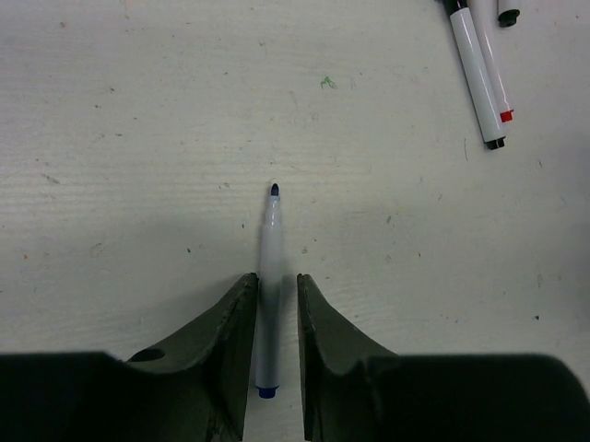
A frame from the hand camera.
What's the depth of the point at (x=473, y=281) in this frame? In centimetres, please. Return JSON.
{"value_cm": 18.5}
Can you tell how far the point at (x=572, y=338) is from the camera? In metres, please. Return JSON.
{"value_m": 0.205}
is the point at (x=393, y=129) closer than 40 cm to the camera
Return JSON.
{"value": true}
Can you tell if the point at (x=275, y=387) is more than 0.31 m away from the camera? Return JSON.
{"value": false}
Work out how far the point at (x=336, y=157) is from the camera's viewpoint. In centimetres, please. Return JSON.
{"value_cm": 16.4}
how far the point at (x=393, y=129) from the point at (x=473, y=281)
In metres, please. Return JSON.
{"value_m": 0.089}
